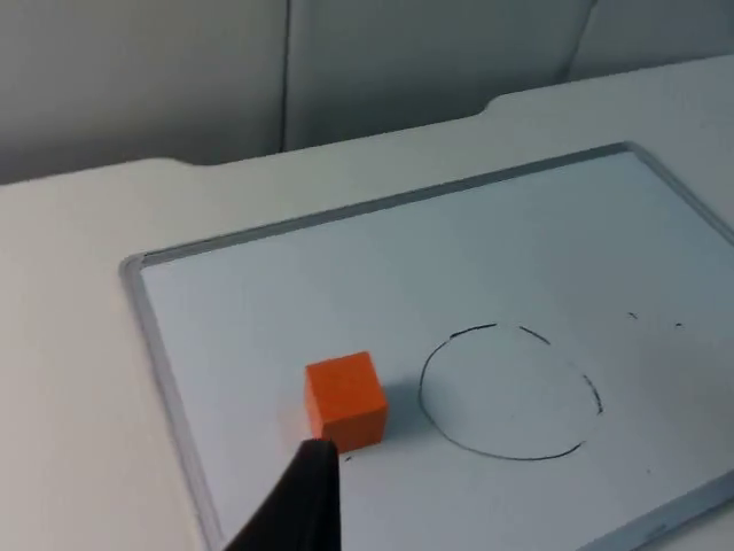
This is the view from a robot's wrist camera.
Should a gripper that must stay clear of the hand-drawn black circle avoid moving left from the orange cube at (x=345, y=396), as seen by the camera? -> No
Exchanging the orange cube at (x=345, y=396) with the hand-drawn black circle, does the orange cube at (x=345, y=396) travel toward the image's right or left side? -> Right
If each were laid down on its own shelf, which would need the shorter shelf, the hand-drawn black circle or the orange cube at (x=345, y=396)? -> The orange cube
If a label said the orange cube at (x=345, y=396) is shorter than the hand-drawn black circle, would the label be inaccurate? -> No
